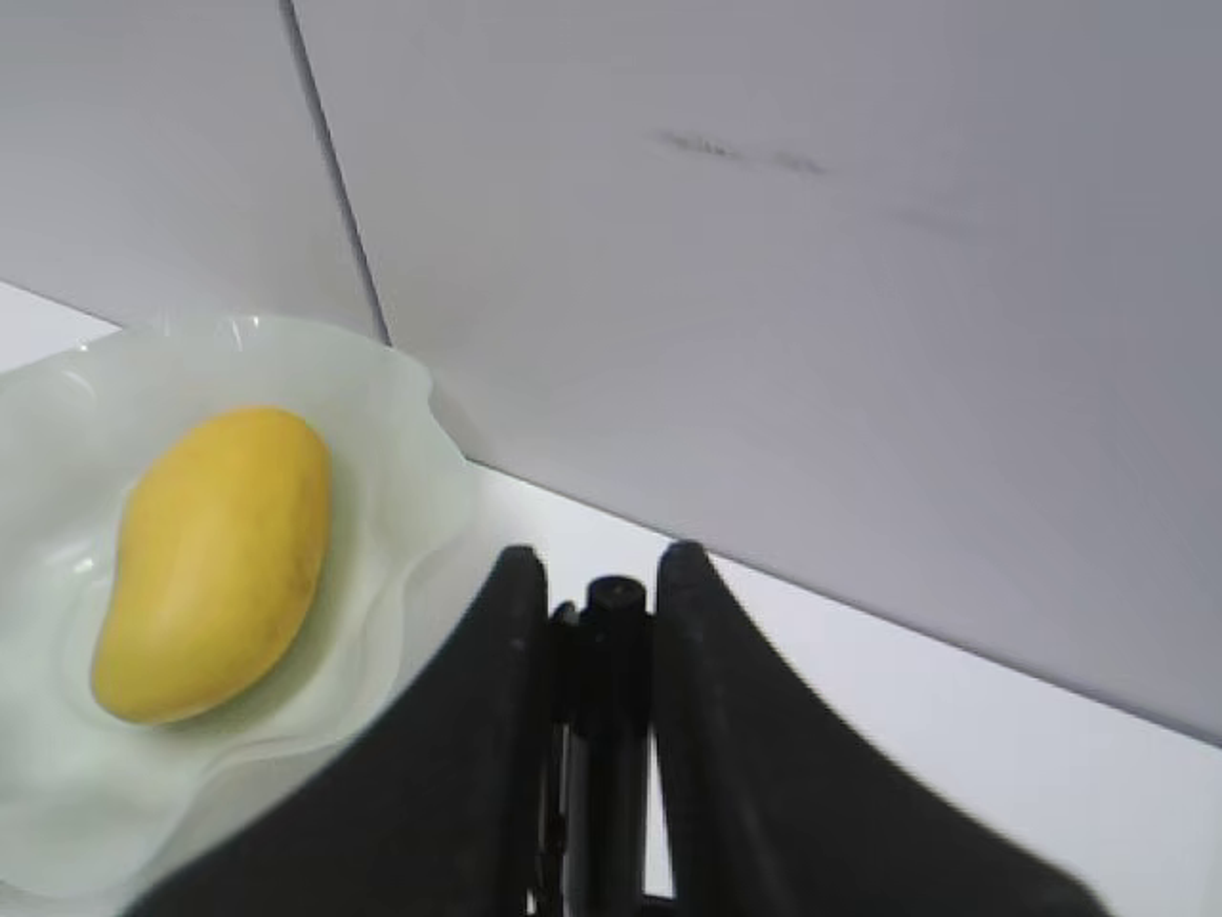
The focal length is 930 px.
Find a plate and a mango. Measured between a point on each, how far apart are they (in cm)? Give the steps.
Plate: pixel (100, 791), depth ≈ 28.7 cm
Mango: pixel (226, 520), depth ≈ 30.5 cm
Gap across the image ≈ 8.6 cm
Depth gap = 30.5 - 28.7 = 1.8 cm
Straight-line distance = sqrt(gap across the image^2 + depth gap^2) = sqrt(8.6^2 + 1.8^2) = 8.8 cm
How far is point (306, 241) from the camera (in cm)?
35.1
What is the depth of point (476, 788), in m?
0.070
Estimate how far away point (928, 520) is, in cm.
28.5
